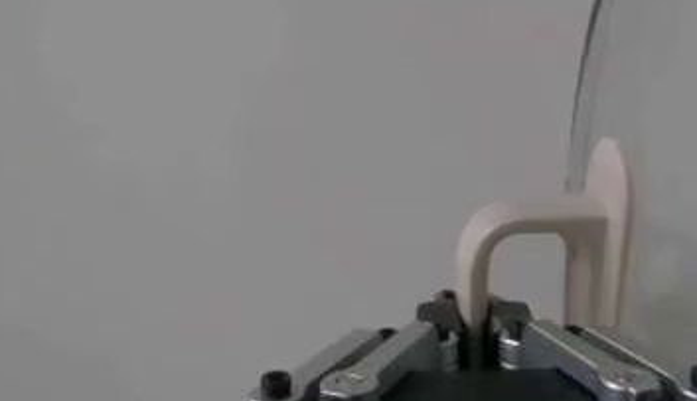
[request] closer one? the point at (508, 147) / the point at (245, 382)
[reply] The point at (508, 147).
[request] Given 400 mm, is the point at (48, 50) nearer the camera than that?
[reply] Nope.
[request] Tell me the distance between the point at (508, 147) and the point at (48, 50). Report lengths in millimeters. Roughly is fine.
[reply] About 405 mm.
[request] Tell which is farther away: the point at (36, 330) or the point at (387, 68).
[reply] The point at (36, 330).
[request] the camera and the point at (372, 263) less than 1000 mm apart?
[reply] Yep.
